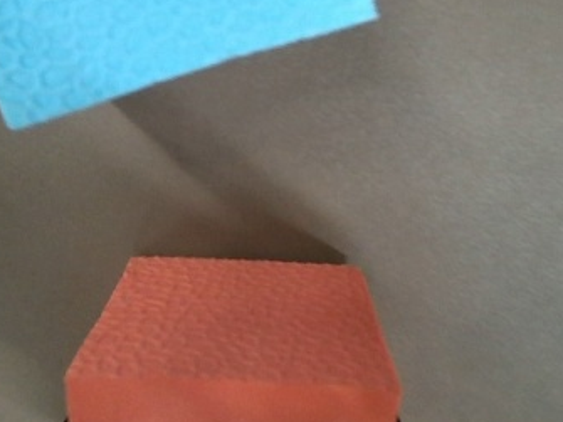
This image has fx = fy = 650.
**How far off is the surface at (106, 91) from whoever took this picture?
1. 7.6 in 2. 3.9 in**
2

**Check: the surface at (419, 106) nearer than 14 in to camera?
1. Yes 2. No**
1

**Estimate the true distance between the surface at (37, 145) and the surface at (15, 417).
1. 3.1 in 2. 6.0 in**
1

